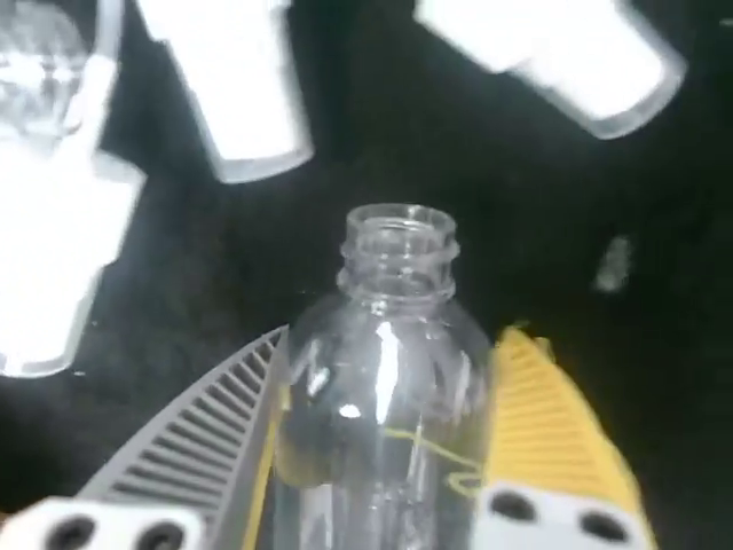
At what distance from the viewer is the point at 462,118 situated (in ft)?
0.349

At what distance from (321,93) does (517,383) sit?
2.81 inches

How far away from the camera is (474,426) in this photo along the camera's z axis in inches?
3.88

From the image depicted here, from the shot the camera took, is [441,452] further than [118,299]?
No

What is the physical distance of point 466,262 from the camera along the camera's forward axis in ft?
0.381

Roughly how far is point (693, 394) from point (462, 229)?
0.231ft

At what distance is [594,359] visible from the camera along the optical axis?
0.402ft

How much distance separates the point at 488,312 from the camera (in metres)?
0.120

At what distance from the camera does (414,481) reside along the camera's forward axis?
0.306ft

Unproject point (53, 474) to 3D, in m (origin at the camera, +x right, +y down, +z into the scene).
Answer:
(-0.080, 0.055, 0.139)

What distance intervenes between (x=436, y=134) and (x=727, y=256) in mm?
69

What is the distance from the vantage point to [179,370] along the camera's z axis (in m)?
0.127

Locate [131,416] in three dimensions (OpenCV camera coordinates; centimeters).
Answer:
(-5.6, 3.7, 13.2)

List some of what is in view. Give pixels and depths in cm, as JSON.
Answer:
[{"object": "held bottle", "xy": [384, 425], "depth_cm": 9.3}]

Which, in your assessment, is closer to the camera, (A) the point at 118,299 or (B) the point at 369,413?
(B) the point at 369,413

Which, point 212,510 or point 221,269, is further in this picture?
point 221,269

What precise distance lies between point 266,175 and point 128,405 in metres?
0.069

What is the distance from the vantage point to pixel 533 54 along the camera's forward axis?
3.76 inches
